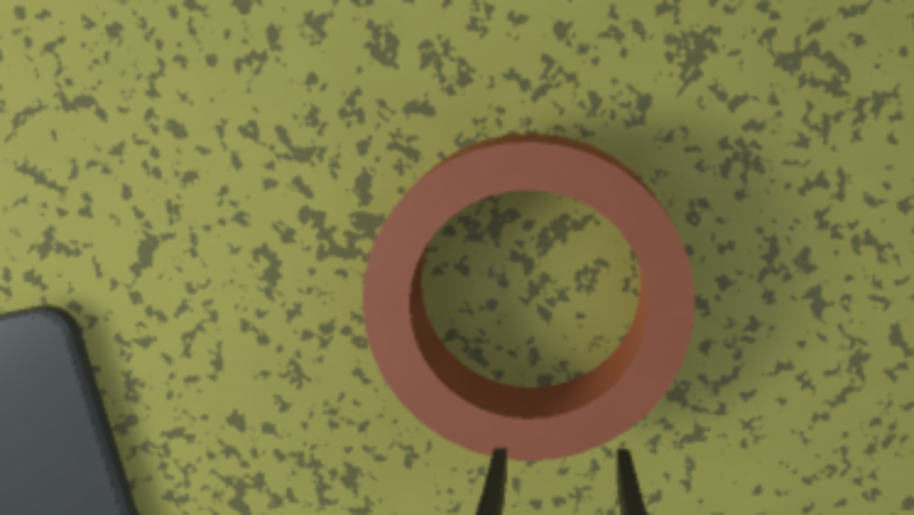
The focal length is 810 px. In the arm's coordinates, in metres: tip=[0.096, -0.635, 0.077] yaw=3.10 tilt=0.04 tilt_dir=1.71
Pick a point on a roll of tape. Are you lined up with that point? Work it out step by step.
Roll of tape: at (518, 408)
Going straight down, the gripper lands at: (560, 279)
Offset right in the picture ≈ -0.013 m
Offset up in the picture ≈ -0.039 m
Picture right, in the arm's axes = (cos(yaw), sin(yaw)) = (cos(3.10), sin(3.10)) = (-0.999, 0.042)
Picture up, in the arm's axes = (-sin(yaw), cos(yaw)) = (-0.042, -0.999)
Move = offset right · picture right + offset up · picture up = -0.013 · (-0.999, 0.042) + (-0.039) · (-0.042, -0.999) = (0.015, 0.038) m
New position = tip + move = (0.096, -0.635) + (0.015, 0.038) = (0.111, -0.597) m
Distance to move = √(0.015² + 0.038²) = 0.041 m
Lined up (within 0.02 m)? 0.041 ≥ 0.02, so no
